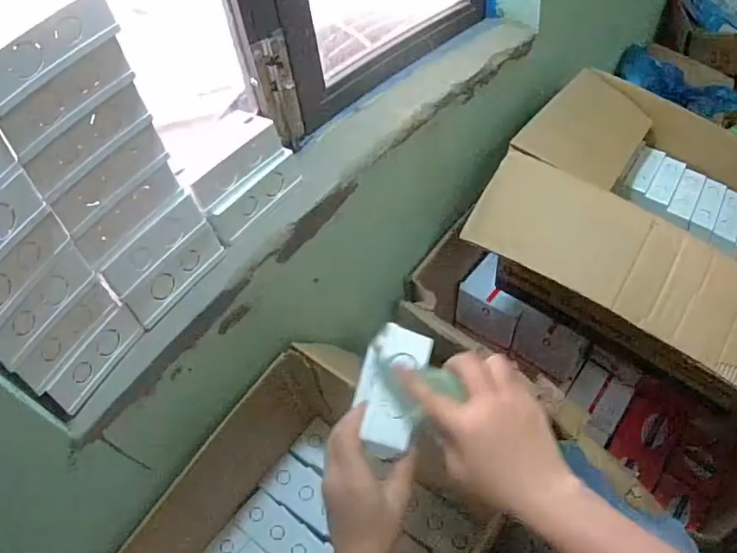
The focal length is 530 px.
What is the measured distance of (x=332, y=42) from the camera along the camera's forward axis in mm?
1131

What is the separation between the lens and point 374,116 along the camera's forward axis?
2.019 ft

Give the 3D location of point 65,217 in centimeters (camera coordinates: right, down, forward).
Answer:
(-22.7, -5.2, 35.4)

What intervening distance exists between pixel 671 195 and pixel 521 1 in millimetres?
387

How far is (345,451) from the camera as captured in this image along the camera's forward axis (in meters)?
0.404

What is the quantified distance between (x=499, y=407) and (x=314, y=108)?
0.396 m

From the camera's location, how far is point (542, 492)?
0.339 meters

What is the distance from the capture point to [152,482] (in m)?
0.495

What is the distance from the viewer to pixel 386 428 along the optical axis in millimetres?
414

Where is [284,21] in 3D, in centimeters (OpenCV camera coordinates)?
(-8.4, -25.9, 48.8)

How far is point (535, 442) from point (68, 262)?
0.382 meters

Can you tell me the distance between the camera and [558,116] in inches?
28.49

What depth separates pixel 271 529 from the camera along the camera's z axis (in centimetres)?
64.0

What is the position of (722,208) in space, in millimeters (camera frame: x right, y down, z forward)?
(568, -134, 724)

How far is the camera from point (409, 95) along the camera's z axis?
64.2cm
